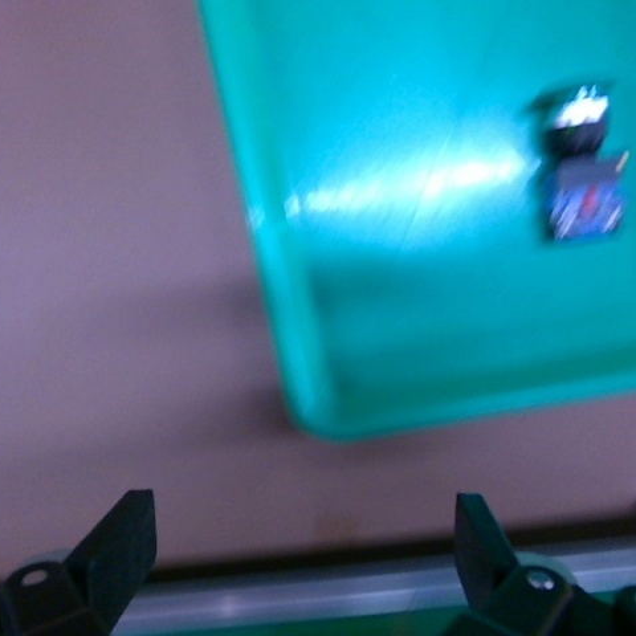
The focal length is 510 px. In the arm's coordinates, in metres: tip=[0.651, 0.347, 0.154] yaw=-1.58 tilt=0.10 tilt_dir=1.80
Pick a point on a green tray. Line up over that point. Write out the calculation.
Green tray: at (314, 398)
Where the gripper would land: (346, 383)
Error right in the picture: about -0.018 m
Error up in the picture: about -0.004 m
Picture right, in the arm's axes = (cos(yaw), sin(yaw)) = (cos(-1.58), sin(-1.58)) = (-0.009, -1.000)
Picture up, in the arm's axes = (-sin(yaw), cos(yaw)) = (1.000, -0.009)
Move = error right * picture right + error up * picture up = -0.018 * (-0.009, -1.000) + (-0.004) * (1.000, -0.009) = (-0.004, 0.018) m
Target = tip + move = (0.651, 0.347) + (-0.004, 0.018) = (0.647, 0.365) m
Distance to move = sqrt((-0.004)^2 + 0.018^2) = 0.018 m
Lined up before the move (within 0.02 m)? 0.018 < 0.02, so yes
